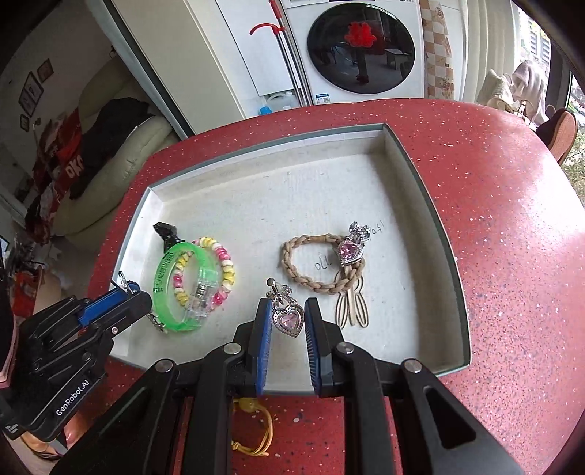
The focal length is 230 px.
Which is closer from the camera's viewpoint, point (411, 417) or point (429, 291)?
point (411, 417)

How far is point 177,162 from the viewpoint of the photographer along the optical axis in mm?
328

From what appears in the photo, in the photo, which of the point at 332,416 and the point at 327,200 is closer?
the point at 332,416

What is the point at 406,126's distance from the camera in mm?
219

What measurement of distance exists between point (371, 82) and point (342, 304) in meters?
1.129

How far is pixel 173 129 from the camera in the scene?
2.943 ft

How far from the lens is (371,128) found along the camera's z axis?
18.3 centimetres

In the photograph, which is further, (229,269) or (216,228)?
(216,228)

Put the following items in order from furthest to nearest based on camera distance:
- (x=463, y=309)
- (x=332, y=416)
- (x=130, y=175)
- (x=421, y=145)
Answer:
(x=130, y=175)
(x=421, y=145)
(x=332, y=416)
(x=463, y=309)

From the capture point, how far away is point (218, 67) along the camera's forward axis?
592mm

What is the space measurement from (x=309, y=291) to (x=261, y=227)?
7.4 centimetres

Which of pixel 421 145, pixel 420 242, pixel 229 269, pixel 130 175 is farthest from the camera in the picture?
pixel 130 175

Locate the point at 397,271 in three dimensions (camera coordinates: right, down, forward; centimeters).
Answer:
(7.8, 1.5, 14.5)

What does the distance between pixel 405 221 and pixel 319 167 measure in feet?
0.331

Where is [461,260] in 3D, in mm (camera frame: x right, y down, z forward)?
(136, 8, 135)

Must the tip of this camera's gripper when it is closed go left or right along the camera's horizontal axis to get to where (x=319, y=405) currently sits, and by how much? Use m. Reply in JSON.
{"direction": "right", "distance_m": 0.020}

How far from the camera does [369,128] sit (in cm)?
18.4

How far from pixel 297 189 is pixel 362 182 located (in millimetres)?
62

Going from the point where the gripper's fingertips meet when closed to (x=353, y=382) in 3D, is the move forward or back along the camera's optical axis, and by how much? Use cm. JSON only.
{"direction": "back", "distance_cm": 7.0}

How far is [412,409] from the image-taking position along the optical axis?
4.6 cm

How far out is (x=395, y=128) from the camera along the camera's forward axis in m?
0.222

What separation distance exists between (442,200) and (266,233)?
0.533 feet

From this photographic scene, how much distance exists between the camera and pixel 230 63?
2.226 feet

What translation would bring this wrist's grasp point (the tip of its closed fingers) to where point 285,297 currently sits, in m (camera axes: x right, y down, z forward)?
(-0.002, -0.009, 0.000)

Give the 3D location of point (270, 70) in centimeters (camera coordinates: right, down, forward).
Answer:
(-8.0, -88.6, 84.7)

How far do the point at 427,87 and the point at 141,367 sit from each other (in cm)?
144.9

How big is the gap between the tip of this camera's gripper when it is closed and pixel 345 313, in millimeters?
40
